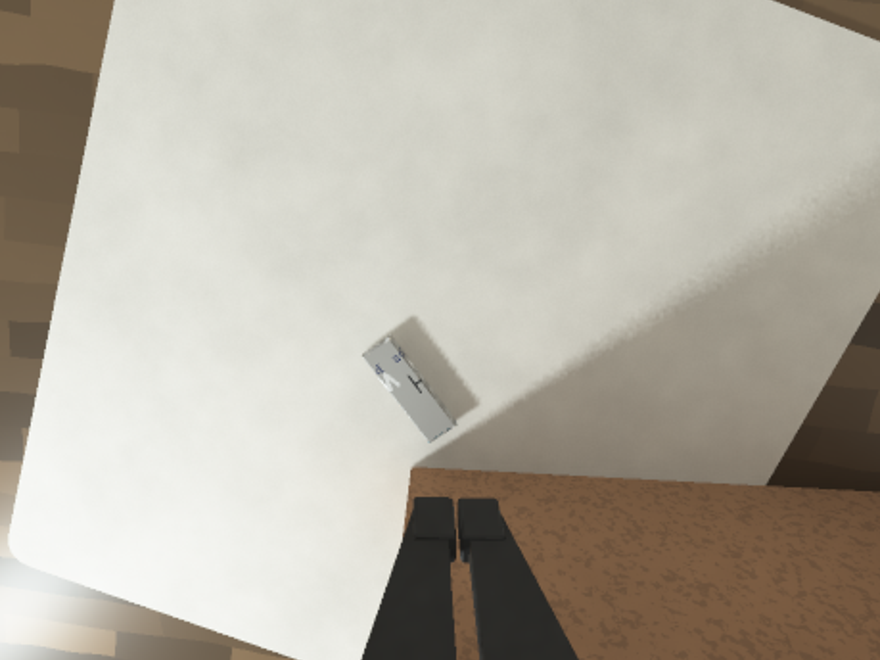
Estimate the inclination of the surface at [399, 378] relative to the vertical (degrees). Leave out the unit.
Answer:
90
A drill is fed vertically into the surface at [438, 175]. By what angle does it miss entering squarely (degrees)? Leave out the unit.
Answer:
0
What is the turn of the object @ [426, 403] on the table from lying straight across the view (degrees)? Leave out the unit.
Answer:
54
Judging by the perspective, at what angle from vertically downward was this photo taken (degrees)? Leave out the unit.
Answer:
15
